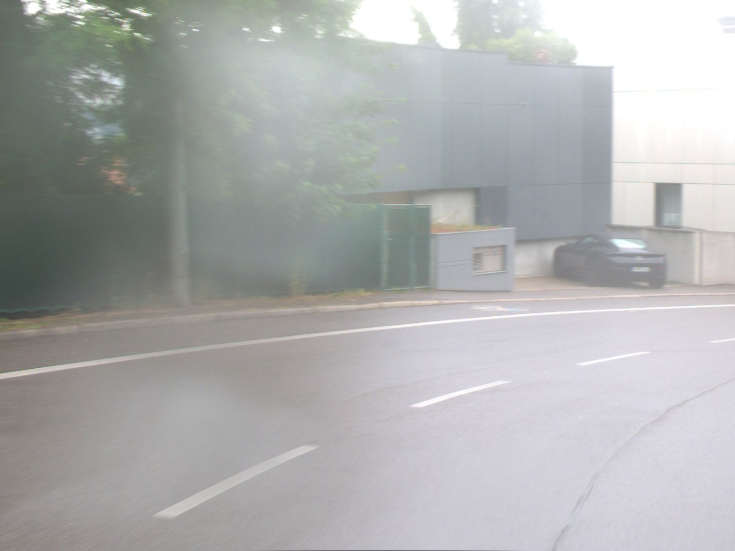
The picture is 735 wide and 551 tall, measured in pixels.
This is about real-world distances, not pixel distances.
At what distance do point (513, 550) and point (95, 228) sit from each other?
16.3 m

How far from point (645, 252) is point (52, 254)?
19.5m

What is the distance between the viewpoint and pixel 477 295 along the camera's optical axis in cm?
3190

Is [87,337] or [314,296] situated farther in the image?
[314,296]

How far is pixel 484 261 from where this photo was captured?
3380 cm

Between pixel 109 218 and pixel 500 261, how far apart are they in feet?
41.4

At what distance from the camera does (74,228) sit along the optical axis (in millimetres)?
23090

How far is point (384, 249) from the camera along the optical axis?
102 ft

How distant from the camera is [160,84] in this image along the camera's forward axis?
23.8 metres

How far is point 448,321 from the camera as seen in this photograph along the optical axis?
2569 cm

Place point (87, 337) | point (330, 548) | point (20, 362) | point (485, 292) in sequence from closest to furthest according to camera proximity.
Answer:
point (330, 548), point (20, 362), point (87, 337), point (485, 292)

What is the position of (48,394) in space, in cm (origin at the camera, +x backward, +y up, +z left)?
(-1402, -105, 284)

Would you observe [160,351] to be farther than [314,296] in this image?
No

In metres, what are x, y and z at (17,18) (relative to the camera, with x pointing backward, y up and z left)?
(-20.48, 3.32, 4.55)

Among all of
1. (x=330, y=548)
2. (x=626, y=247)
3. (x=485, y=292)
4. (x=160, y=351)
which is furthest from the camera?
(x=626, y=247)

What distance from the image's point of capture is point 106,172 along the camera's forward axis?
2656 cm

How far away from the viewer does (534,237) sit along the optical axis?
136 feet

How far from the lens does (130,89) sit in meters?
24.1

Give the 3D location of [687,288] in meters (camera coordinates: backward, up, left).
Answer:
(-38.39, -0.32, -7.83)

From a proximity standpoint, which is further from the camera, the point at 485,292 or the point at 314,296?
the point at 485,292

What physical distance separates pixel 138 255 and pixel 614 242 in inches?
699

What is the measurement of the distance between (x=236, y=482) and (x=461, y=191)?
99.6 ft

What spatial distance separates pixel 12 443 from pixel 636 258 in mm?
28998
